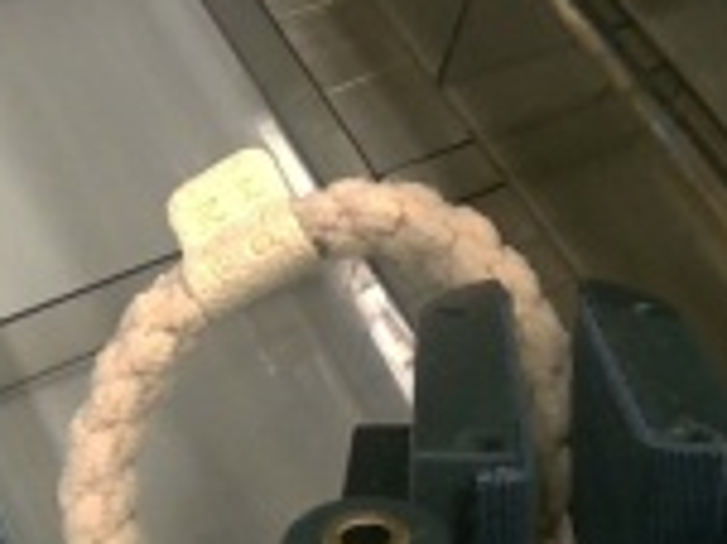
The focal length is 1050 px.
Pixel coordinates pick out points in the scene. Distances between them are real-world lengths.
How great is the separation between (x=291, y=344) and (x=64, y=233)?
38mm

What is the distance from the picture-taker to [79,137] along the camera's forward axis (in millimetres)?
171

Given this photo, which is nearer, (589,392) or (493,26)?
(589,392)

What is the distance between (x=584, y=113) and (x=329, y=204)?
3.7cm

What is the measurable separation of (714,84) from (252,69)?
0.334 ft

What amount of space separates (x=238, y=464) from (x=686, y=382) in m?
0.081

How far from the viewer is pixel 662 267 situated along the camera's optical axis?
0.337ft

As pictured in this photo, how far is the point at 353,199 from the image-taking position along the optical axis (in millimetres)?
95

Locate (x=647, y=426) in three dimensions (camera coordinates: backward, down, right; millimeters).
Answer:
(-73, 11, 20)

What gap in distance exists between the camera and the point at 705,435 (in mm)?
71

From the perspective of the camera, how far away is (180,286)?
9.6 cm

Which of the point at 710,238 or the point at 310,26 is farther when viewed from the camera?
the point at 310,26

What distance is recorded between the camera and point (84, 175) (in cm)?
16.7

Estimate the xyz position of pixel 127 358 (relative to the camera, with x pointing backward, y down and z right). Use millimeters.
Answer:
(-94, 8, -21)

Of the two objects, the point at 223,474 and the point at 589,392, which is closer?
the point at 589,392

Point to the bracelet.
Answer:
[127,426]

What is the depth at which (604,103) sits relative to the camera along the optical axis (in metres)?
0.113

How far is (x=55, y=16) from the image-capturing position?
184 mm
